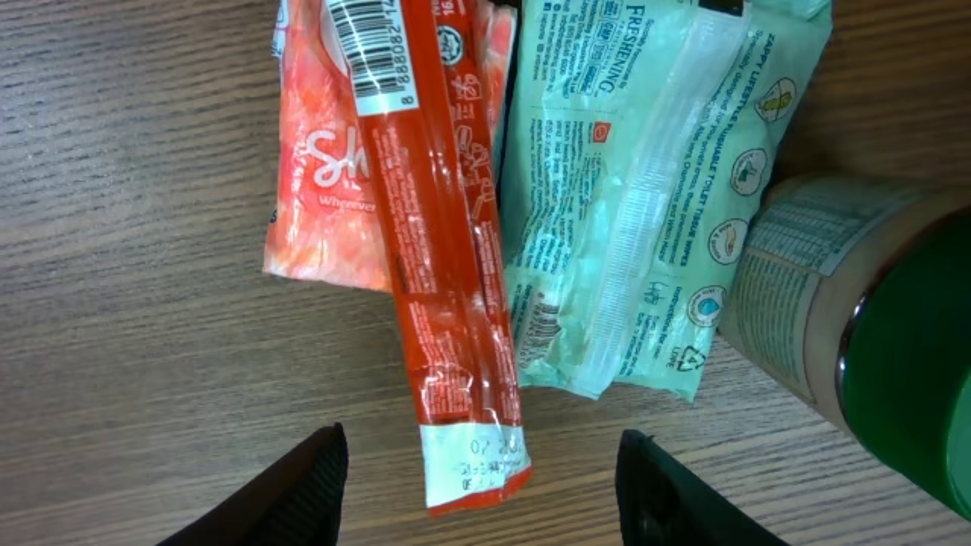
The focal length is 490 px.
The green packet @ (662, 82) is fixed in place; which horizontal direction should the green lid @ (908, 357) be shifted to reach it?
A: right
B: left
B
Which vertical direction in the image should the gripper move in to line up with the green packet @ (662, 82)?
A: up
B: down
A
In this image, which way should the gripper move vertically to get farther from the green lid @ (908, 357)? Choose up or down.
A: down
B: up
A
